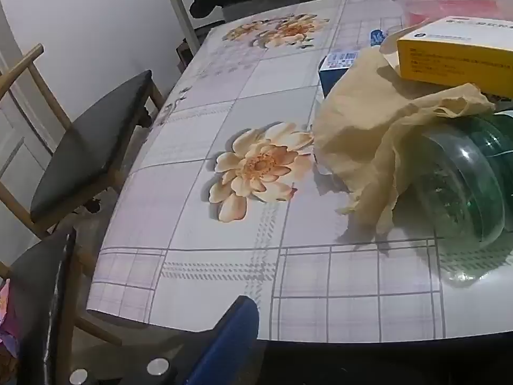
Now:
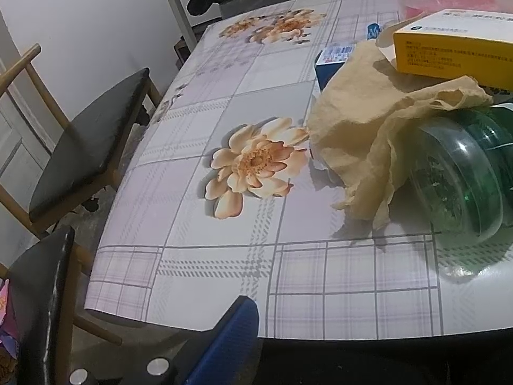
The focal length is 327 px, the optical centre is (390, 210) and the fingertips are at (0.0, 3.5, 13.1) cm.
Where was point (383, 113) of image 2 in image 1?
[387, 120]
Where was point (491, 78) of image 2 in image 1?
[493, 86]
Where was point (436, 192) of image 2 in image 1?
[439, 198]
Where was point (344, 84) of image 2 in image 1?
[348, 90]
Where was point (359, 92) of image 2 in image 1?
[364, 98]
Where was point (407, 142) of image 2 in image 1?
[411, 148]
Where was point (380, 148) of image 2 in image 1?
[384, 154]
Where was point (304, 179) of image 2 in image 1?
[308, 184]
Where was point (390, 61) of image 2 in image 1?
[394, 68]
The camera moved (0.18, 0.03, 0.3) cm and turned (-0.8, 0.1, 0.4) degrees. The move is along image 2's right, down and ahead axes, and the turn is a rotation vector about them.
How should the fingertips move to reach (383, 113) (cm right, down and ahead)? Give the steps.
In image 1: (387, 120)
Lens distortion: small
Corrected for the turn = (387, 120) rotated by (0.8, -0.1, -0.4) degrees = (386, 115)
Disparity in x = 386 − 383 = 3 px, too small to triangulate
Estimated depth ≈ 19.5 cm
Right of the camera = (x − centre x) × depth / focal length = (383 − 390) × 19.5 / 327 = -0.4 cm
Down from the camera = (y − centre y) × depth / focal length = (113 − 210) × 19.5 / 327 = -5.8 cm
From the fingertips = (right, down, depth) − fingertips = (-0.4, -5.8, 19.5) − (0.0, 3.5, 13.1) = (-0.4, -9.3, 6.4) cm
Between the fingers? no
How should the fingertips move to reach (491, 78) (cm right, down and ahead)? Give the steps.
In image 1: (493, 86)
Lens distortion: too large to triangulate
Estimated depth ≈ 17.6 cm
Right of the camera ≈ 6.0 cm
Down from the camera ≈ -7.8 cm
From the fingertips = (right, down, depth) − fingertips = (6.0, -7.8, 17.6) − (0.0, 3.5, 13.1) = (6.0, -11.3, 4.5) cm
Between the fingers? no
